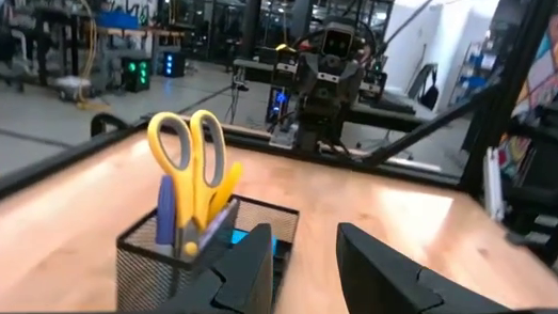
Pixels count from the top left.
**Question:** How far does the spot at pixel (x=229, y=20) lie from the point of view of this shot in m? Answer in a sentence.
**Answer:** The range from the camera to the spot at pixel (x=229, y=20) is 5.30 m.

**Question:** How far from the camera would you say the spot at pixel (x=109, y=115) is in m? Answer in a sentence.
**Answer:** Along the camera's viewing axis, the spot at pixel (x=109, y=115) is 0.68 m out.

**Question:** Find the depth of the spot at pixel (x=189, y=96). (in m) Answer in a sentence.
**Answer:** Relative to the camera, the spot at pixel (x=189, y=96) sits at a depth of 5.03 m.

**Question:** From the camera, how far is the spot at pixel (x=219, y=74) in m? Answer in a sentence.
**Answer:** The camera is separated from the spot at pixel (x=219, y=74) by 5.59 m.

**Question:** Can you see whether the spot at pixel (x=109, y=170) or the spot at pixel (x=50, y=59) is farther from the camera? Answer in a sentence.
**Answer:** Seen from the camera, of the spot at pixel (x=109, y=170) and the spot at pixel (x=50, y=59) the further one is the spot at pixel (x=50, y=59).

**Question:** Length of the straight line joining the spot at pixel (x=229, y=20) and the spot at pixel (x=50, y=59) in m? Answer in a sentence.
**Answer:** In the real scene, the spot at pixel (x=229, y=20) and the spot at pixel (x=50, y=59) are separated by 2.49 m, point to point.

**Question:** Estimate the camera's range to the spot at pixel (x=13, y=74). (in m) Answer in a sentence.
**Answer:** The spot at pixel (x=13, y=74) appears at a camera distance of 3.87 m.

